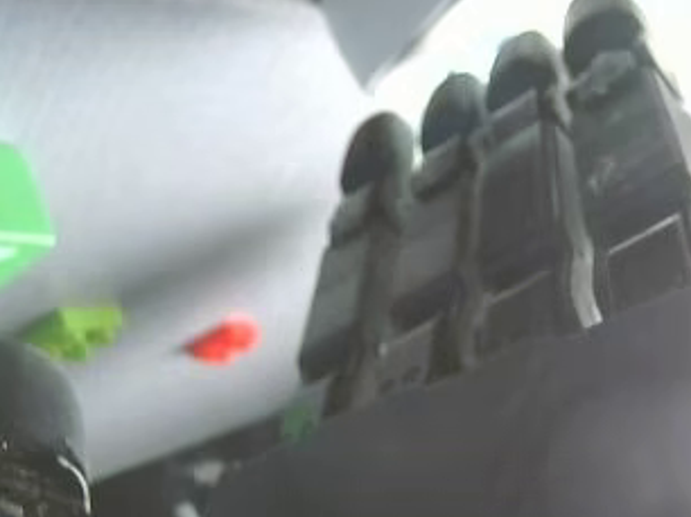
Which one's further back, the spot at 136,321 or the spot at 391,10? the spot at 136,321
For this image, determine the depth of the spot at 37,208. Round it. 19 centimetres
Give the depth of the spot at 143,432 relative to the camera. Round it. 58 centimetres
Report the depth value at the spot at 231,412. Round it. 67 centimetres
Tell me the distance from the viewpoint to the spot at 12,123. Round it. 19 centimetres
If I'm looking through this camera, how far away is the spot at 500,19? Round it. 17 centimetres
Roughly how far is the spot at 37,208 from the spot at 391,10 in the actual scene? Round it. 10 centimetres
